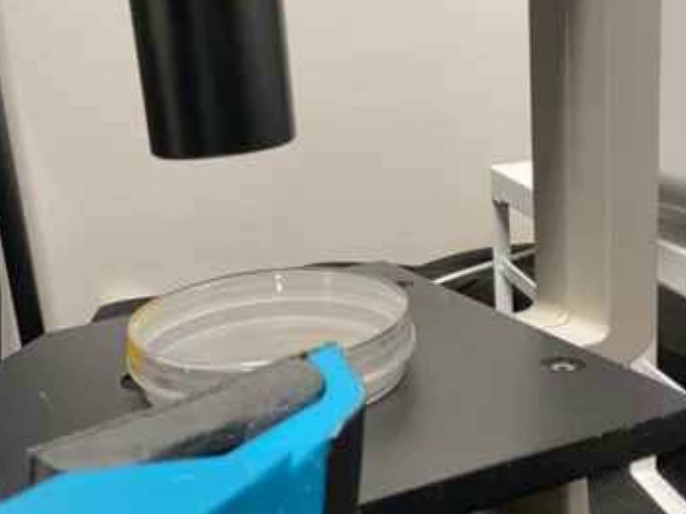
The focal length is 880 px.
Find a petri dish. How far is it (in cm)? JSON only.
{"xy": [214, 330], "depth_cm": 27.2}
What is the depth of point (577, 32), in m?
0.282
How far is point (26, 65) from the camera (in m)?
1.058
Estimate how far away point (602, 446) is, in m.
0.220
